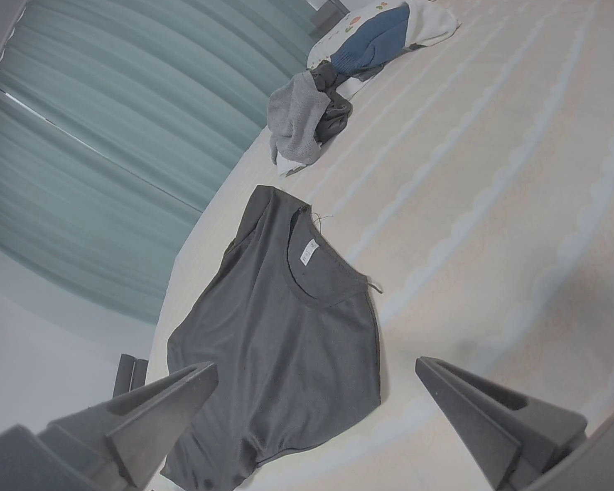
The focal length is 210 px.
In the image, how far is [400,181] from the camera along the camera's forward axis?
8.53 inches

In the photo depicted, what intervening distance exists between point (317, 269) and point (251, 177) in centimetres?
57.4

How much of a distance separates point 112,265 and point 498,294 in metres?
2.471

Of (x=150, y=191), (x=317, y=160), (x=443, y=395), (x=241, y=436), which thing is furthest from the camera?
(x=150, y=191)

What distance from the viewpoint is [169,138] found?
4.105ft

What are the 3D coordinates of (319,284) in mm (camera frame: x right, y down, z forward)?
(14, 44, 237)

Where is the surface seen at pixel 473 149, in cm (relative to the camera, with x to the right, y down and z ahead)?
(15.7, -9.3, 16.2)

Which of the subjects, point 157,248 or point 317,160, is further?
point 157,248

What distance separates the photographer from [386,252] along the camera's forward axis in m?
0.191

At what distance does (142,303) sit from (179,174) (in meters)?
1.527

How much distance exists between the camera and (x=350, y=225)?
24.3 centimetres

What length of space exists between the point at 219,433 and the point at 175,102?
169.2 centimetres

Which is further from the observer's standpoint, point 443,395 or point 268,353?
point 268,353

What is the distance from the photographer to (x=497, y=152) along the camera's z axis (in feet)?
0.465

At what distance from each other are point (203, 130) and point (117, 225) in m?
1.070

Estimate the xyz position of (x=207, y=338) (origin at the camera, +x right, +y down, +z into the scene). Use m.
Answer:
(-0.200, 0.183, 0.382)

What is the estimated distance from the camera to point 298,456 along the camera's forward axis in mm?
145

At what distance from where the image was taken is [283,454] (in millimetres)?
152

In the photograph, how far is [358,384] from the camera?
5.62 inches

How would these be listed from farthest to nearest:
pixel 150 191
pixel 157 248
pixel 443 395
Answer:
1. pixel 157 248
2. pixel 150 191
3. pixel 443 395

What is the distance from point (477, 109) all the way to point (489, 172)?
98mm

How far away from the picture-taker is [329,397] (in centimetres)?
15.3

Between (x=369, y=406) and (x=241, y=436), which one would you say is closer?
(x=369, y=406)
